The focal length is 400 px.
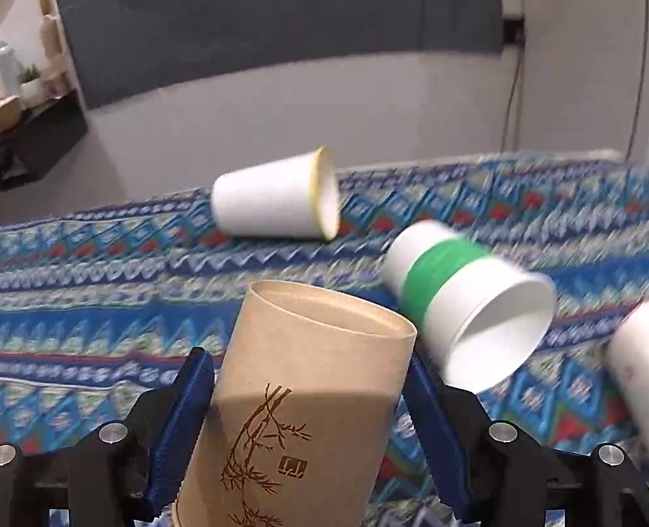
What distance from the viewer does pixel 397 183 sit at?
38.6 centimetres

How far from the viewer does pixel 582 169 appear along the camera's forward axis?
379 mm

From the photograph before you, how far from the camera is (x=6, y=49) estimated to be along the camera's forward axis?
0.716 metres

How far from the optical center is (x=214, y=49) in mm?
860

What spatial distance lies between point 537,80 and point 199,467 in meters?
1.148

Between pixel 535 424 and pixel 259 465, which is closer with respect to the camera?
pixel 259 465

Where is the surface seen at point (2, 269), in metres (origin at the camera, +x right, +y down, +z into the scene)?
(-0.354, 0.008, 0.335)

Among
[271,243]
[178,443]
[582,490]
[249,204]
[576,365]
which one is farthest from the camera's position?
[271,243]

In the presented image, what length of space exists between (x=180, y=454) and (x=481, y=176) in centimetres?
37.7

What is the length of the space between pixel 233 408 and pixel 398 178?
336 mm

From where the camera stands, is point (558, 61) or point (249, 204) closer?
point (249, 204)

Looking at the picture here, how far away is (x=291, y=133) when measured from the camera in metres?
1.033

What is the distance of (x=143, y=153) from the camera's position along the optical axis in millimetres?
1018

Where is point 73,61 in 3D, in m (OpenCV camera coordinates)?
(-0.668, -0.544, 0.814)

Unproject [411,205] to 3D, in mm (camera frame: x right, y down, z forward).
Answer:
(80, -53, 359)

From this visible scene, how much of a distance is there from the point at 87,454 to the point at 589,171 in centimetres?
49.2

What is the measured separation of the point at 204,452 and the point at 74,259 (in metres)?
0.317

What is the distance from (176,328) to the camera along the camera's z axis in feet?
0.866

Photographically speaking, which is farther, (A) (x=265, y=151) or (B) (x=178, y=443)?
(A) (x=265, y=151)

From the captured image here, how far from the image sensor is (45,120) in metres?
0.744

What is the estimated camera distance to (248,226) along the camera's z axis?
0.314 metres

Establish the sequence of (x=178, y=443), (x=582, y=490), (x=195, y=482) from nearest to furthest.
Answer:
(x=582, y=490), (x=178, y=443), (x=195, y=482)

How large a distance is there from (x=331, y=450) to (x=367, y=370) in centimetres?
2.3
